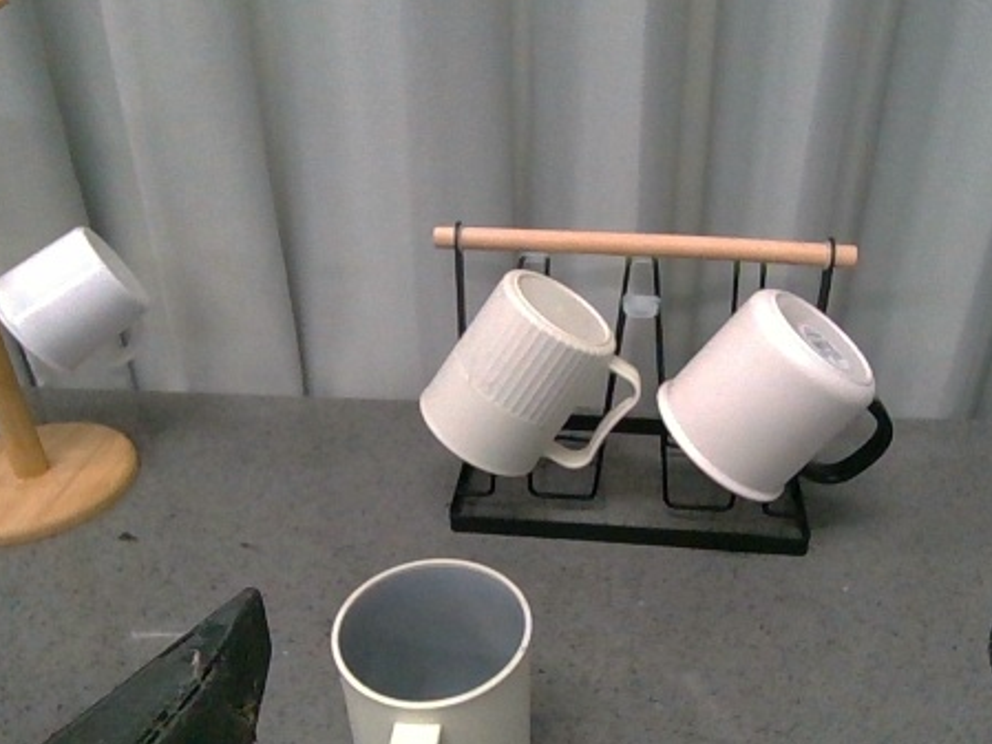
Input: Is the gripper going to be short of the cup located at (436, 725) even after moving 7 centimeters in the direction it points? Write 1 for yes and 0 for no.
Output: 1
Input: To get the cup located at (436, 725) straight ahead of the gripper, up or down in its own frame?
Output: Move down.
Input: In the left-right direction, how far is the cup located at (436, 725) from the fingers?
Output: 4.8 centimeters to the left or so.
